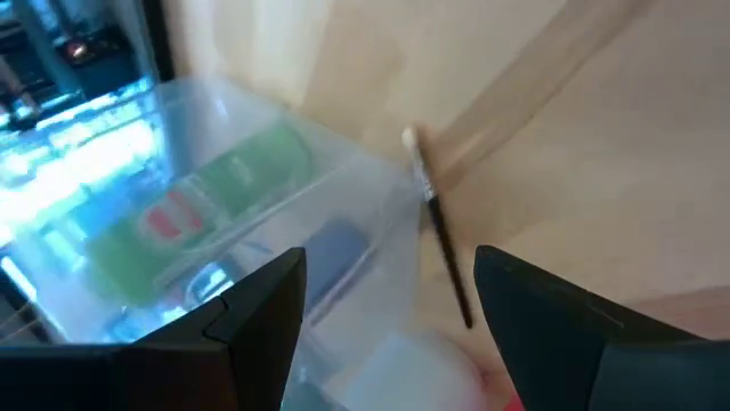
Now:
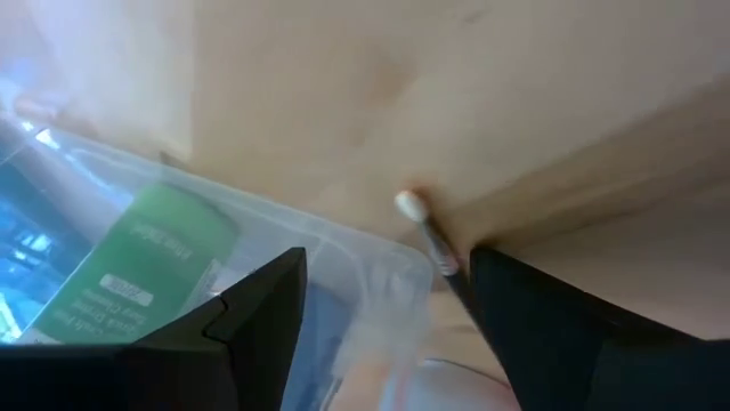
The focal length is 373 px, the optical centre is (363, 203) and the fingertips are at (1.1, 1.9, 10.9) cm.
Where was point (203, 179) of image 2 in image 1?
[302, 120]
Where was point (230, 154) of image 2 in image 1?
[324, 104]
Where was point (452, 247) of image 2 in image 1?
[433, 172]
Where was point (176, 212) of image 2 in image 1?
[271, 145]
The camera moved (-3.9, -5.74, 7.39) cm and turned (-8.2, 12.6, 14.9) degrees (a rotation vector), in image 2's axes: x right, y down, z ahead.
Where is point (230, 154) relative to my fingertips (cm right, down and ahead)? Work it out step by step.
Match in image 1: (324, 104)
Lens distortion: small
Without the rotation = (324, 104) rotated by (8.2, -12.6, -14.9) degrees = (199, 63)
Shift in y = 63 - 154 = -91 px
Pixels from centre = 63 - 203 = -140 px
Depth = (focal length · move down - pixels from centre · move ahead) / shift = (373 · (-5.74) - (-140) · 7.39) / (-91) = (-2141.02 - (-1034.6)) / (-91) = -1106.42 / (-91) = 12.2 cm
Right of the camera = (x - centre x) · depth / focal length = (230 - 363) · 12.2 / 373 = -4.4 cm
Down from the camera = (y - centre y) · depth / focal length = (154 - 203) · 12.2 / 373 = -1.6 cm
From the fingertips = (right, down, depth) - fingertips = (-4.4, -1.6, 12.2) - (1.1, 1.9, 10.9) = (-5.5, -3.5, 1.3) cm
Between the fingers? no
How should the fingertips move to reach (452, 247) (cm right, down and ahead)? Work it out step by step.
Match in image 1: (433, 172)
Lens distortion: small
Without the rotation = (433, 172) rotated by (8.2, -12.6, -14.9) degrees = (334, 112)
Shift in y = 112 - 247 = -135 px
Pixels from centre = 112 - 203 = -91 px
Depth = (focal length · move down - pixels from centre · move ahead) / shift = (373 · (-5.74) - (-91) · 7.39) / (-135) = (-2141.02 - (-672.49)) / (-135) = -1468.53 / (-135) = 10.9 cm
Right of the camera = (x - centre x) · depth / focal length = (452 - 363) · 10.9 / 373 = 2.6 cm
Down from the camera = (y - centre y) · depth / focal length = (247 - 203) · 10.9 / 373 = 1.3 cm
From the fingertips = (right, down, depth) - fingertips = (2.6, 1.3, 10.9) - (1.1, 1.9, 10.9) = (1.5, -0.6, 0.0) cm
Between the fingers? yes
